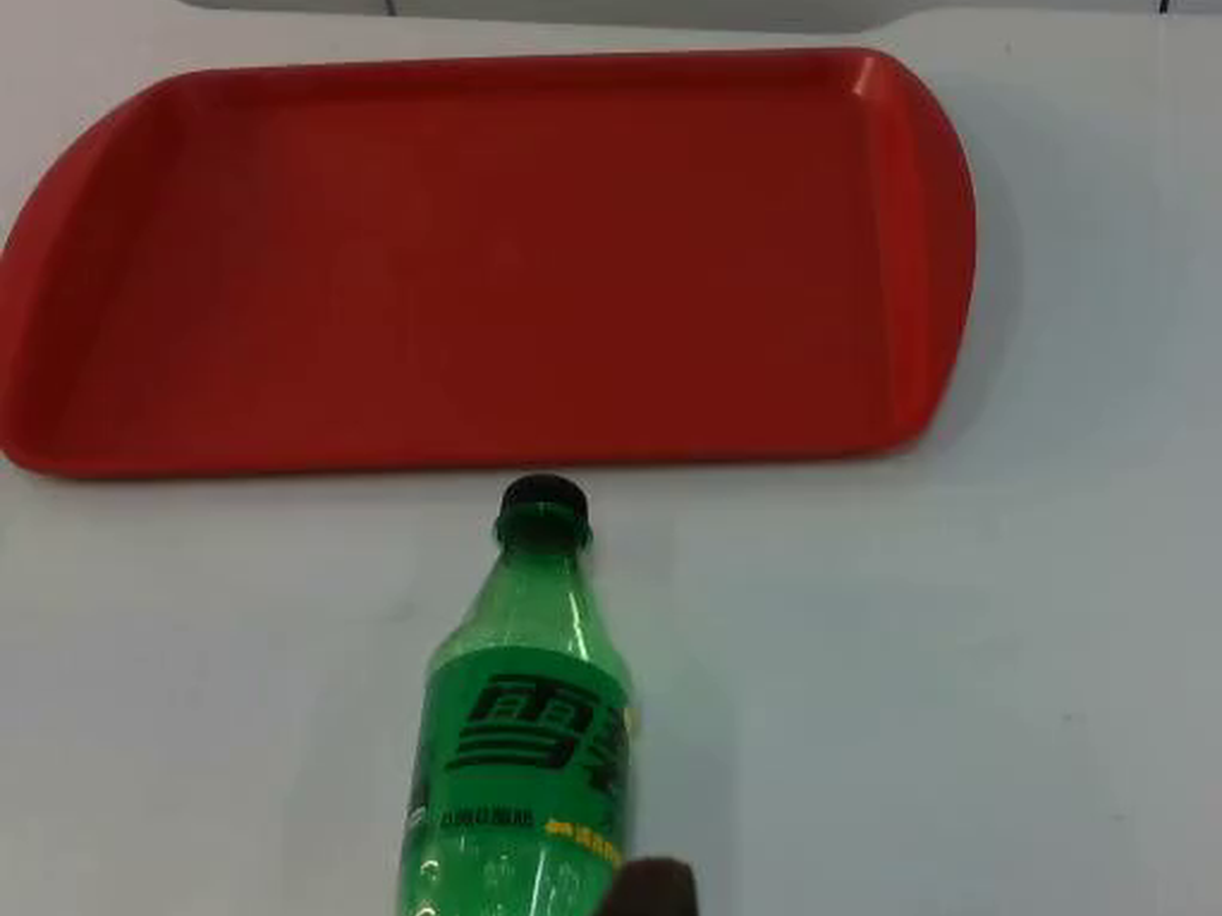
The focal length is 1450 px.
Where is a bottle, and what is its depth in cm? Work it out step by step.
Position in the image: (512, 828)
Endpoints: (416, 777), (623, 796)
Size in pixels = sqrt((623 - 416)^2 + (796 - 777)^2) = 208 px
Real size ≈ 5.6 cm
Depth = focal length * real size / size in pixels = 1450 * 5.6 / 208 = 39.0 cm
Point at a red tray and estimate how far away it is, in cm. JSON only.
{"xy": [613, 254], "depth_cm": 61.6}
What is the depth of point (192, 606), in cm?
50.3
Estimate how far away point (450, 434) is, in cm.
54.8
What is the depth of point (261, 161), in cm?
66.9
